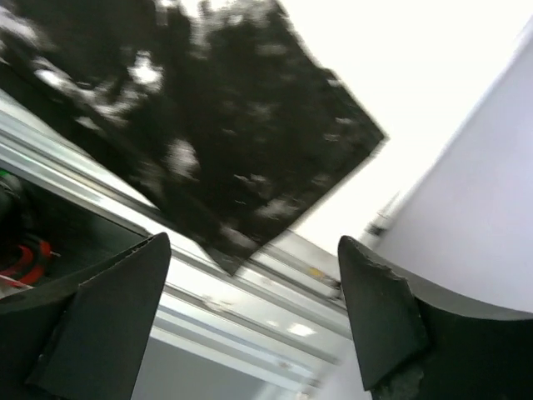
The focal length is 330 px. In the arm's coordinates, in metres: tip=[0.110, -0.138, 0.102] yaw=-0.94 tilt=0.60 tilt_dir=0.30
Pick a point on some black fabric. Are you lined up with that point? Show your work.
Black fabric: pixel (234, 133)
Going straight down, the gripper lands at: (232, 188)
Error right in the picture ≈ 0.003 m
Error up in the picture ≈ 0.038 m
Picture right, in the arm's axes = (cos(yaw), sin(yaw)) = (cos(-0.94), sin(-0.94)) = (0.590, -0.808)
Picture up, in the arm's axes = (-sin(yaw), cos(yaw)) = (0.808, 0.590)
Move = error right × picture right + error up × picture up = 0.003 × (0.590, -0.808) + 0.038 × (0.808, 0.590) = (0.032, 0.020) m
Target = tip + move = (0.110, -0.138) + (0.032, 0.020) = (0.142, -0.118) m
Length of the move = √(0.032² + 0.020²) = 0.038 m
Lined up (within 0.02 m)? 0.038 ≥ 0.02, so no
